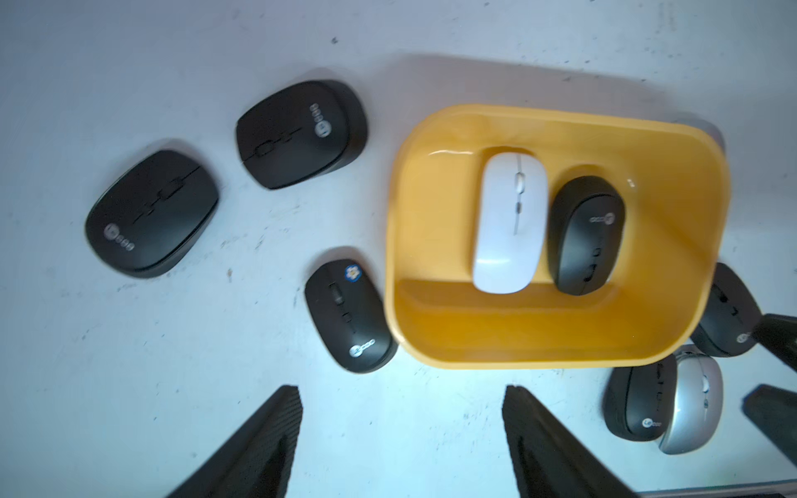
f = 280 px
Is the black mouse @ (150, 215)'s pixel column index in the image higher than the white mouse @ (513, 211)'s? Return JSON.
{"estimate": "no"}
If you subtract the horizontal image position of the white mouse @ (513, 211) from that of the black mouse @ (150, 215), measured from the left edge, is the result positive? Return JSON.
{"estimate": "no"}
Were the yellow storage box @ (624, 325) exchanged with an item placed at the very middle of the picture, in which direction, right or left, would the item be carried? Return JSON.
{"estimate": "right"}
